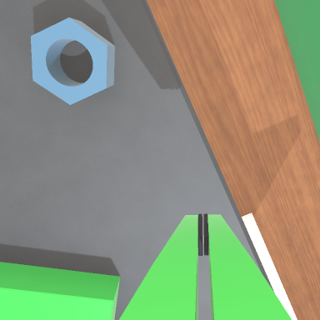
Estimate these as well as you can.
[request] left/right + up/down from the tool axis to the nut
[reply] Left by 8.2 centimetres / up by 6.7 centimetres.
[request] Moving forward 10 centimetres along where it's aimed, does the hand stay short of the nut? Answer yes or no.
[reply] No.
